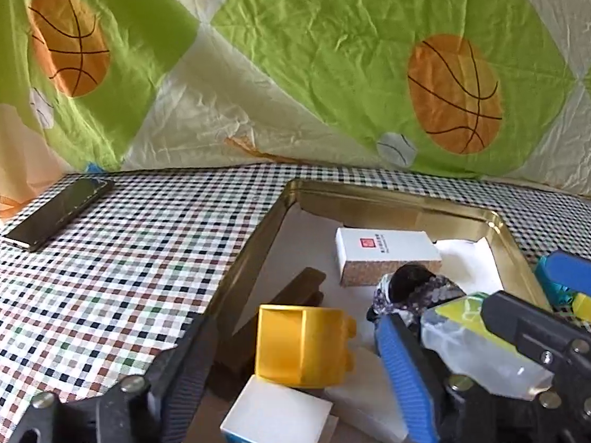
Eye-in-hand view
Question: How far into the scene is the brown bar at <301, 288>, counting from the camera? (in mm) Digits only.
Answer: 200

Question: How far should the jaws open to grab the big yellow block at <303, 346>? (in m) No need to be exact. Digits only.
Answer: 0.04

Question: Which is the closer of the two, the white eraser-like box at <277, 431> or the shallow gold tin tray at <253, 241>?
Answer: white eraser-like box

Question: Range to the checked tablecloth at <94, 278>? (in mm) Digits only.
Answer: 236

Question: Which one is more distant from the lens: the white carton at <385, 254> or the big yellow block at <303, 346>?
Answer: white carton

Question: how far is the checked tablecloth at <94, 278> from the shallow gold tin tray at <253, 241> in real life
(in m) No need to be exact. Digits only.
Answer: 0.15

